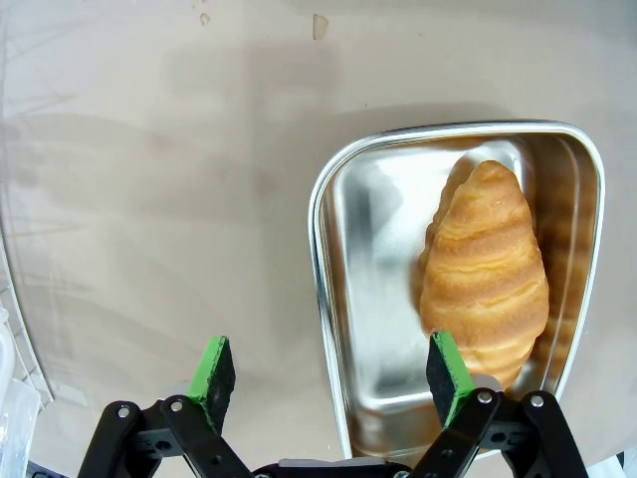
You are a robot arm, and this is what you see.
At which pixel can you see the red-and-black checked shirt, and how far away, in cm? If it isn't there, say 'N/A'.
N/A
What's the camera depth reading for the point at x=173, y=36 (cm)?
14.6 centimeters
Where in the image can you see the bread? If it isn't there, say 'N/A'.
x=488, y=269
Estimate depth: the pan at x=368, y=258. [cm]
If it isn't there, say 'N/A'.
18.5 centimeters
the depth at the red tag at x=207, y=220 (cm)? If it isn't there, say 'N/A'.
N/A
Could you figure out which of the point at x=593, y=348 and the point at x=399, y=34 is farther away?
The point at x=593, y=348
